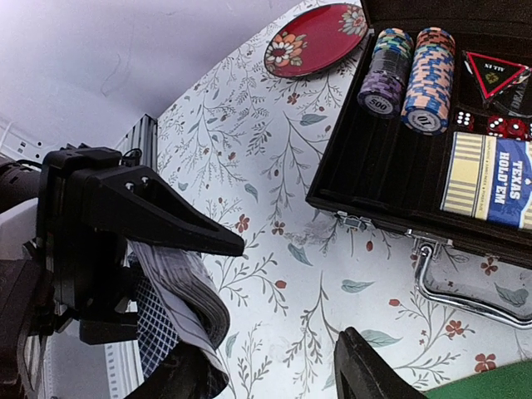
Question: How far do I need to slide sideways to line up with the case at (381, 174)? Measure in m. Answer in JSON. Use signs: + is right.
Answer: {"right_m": 0.088}

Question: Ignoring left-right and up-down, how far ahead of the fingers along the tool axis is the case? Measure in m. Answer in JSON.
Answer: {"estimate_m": 0.135}

